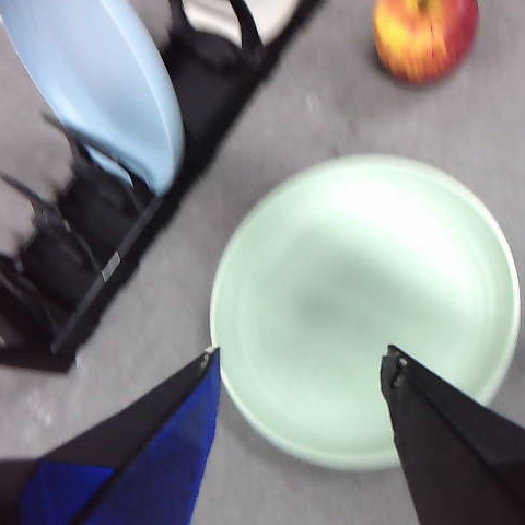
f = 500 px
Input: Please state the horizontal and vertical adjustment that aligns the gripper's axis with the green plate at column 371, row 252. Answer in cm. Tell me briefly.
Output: You'd move 4.9 centimetres right and 4.3 centimetres down.
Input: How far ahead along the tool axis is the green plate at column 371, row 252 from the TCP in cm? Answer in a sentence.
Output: Along the tool axis, the green plate sits beyond the tool tip by 21.6 centimetres.
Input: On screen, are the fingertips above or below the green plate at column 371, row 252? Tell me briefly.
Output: In the frame, the fingertips are below the green plate at column 371, row 252.
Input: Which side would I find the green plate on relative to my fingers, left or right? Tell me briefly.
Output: The green plate is positioned to the gripper's right.
